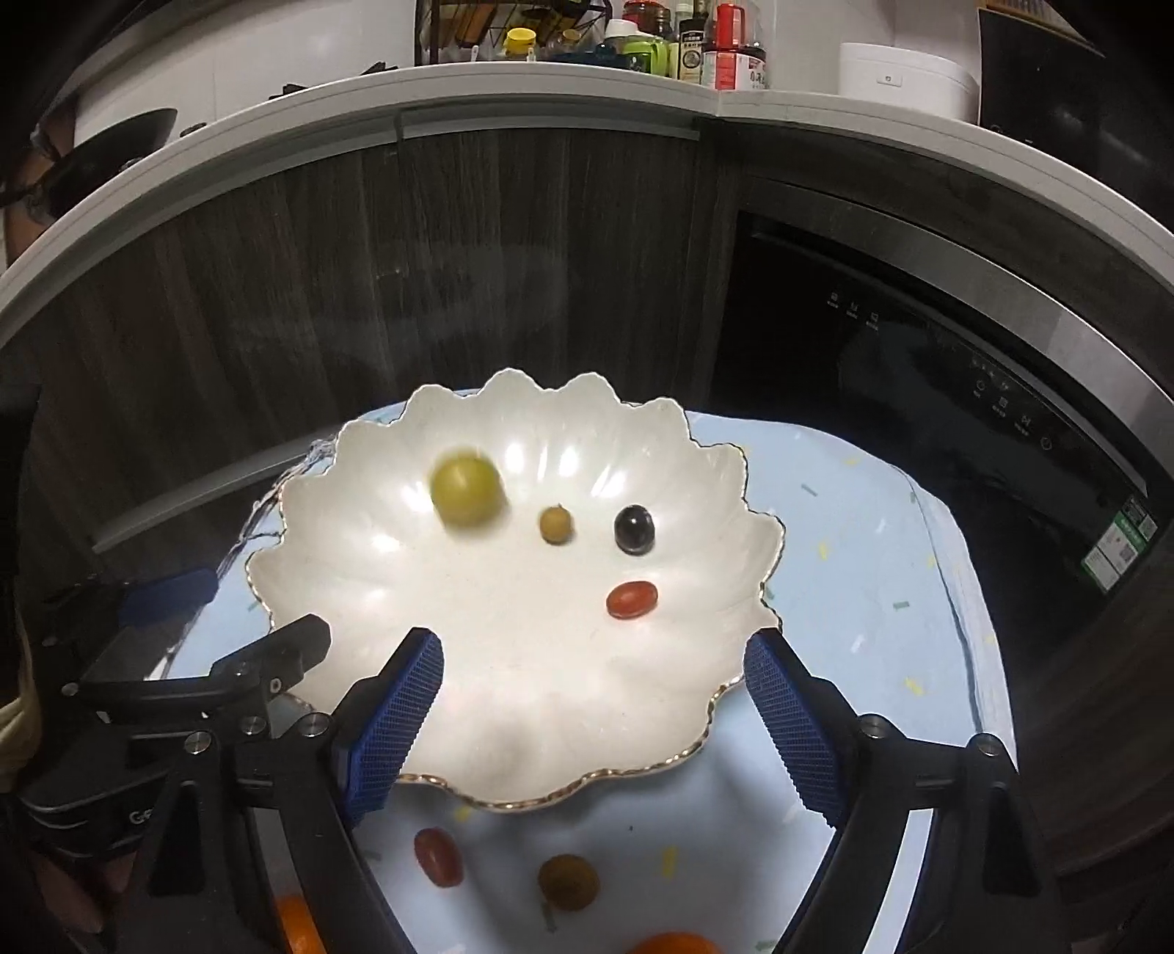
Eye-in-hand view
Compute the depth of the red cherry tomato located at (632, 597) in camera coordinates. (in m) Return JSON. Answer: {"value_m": 0.246}
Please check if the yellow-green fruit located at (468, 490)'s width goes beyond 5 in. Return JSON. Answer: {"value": false}
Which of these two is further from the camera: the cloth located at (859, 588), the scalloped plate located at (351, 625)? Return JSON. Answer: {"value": "cloth"}
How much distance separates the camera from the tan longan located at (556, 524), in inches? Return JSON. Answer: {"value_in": 11.2}
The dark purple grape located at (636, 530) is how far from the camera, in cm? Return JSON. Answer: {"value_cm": 27.3}
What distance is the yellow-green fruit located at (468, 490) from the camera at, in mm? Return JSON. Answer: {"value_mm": 280}
